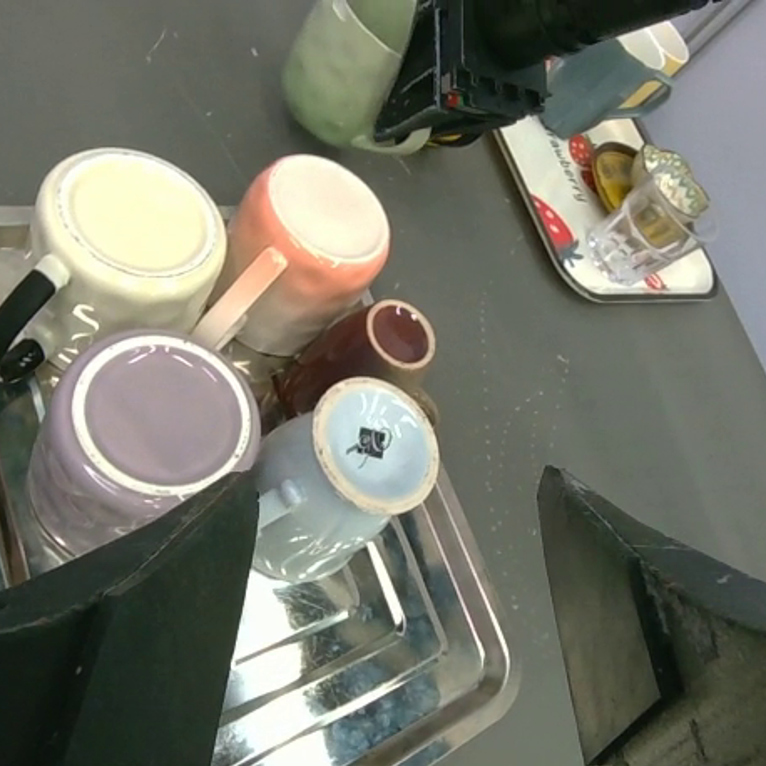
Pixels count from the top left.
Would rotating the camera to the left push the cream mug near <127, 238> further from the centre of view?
no
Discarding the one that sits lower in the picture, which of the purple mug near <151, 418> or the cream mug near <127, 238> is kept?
the cream mug
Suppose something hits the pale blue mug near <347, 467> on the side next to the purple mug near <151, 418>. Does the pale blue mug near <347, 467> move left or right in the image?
right
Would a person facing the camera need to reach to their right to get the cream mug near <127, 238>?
yes
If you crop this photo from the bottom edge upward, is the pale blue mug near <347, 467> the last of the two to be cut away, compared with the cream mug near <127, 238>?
no
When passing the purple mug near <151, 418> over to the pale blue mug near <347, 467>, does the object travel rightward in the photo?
yes
